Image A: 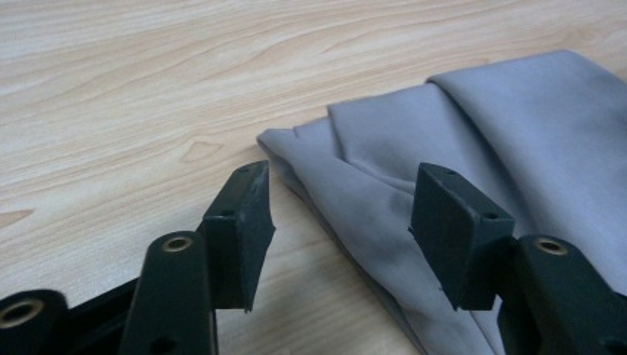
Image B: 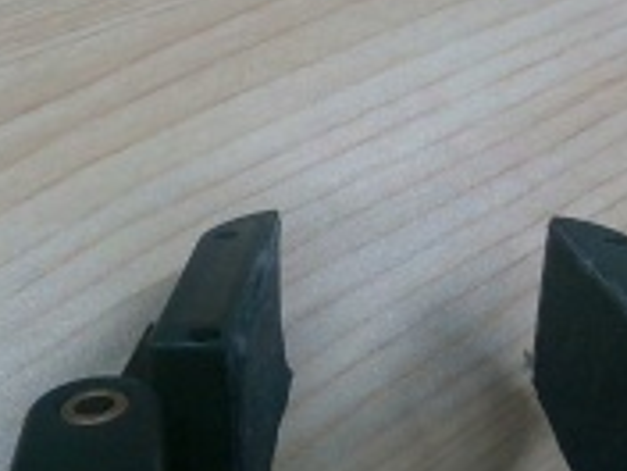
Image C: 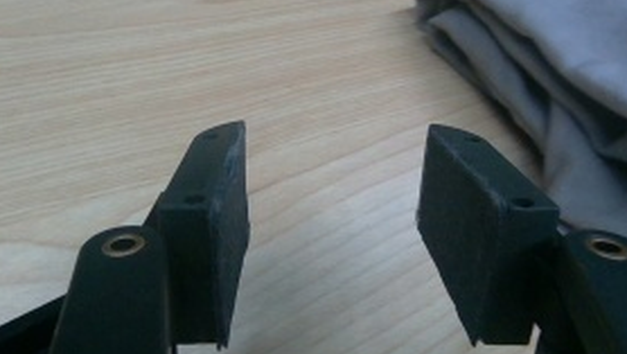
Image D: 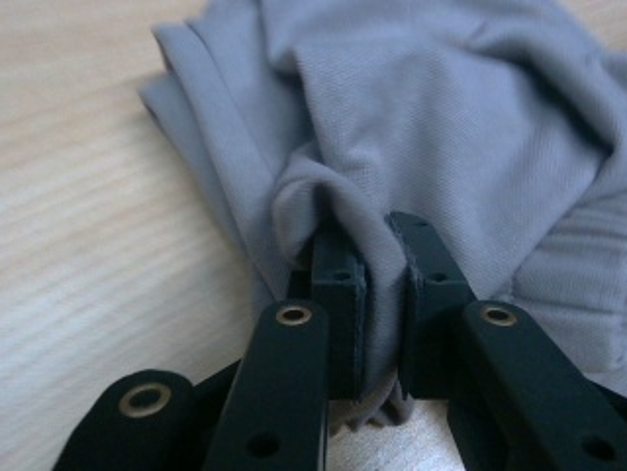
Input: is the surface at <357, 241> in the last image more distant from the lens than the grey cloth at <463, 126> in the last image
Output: No
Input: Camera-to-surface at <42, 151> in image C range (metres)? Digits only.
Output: 0.155
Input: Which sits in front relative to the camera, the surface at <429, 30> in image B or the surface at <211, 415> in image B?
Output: surface at <211, 415> in image B
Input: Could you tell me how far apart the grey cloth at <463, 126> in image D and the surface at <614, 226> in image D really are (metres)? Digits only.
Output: 0.048
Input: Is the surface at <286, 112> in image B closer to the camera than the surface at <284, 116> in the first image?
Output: Yes
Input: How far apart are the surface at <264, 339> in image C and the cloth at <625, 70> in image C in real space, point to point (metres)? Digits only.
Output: 0.146
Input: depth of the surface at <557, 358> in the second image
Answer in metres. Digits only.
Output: 0.093
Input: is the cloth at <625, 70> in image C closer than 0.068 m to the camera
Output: No
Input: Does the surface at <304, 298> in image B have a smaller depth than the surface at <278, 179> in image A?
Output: Yes
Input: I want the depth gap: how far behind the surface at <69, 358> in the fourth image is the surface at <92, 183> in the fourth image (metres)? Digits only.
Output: 0.026
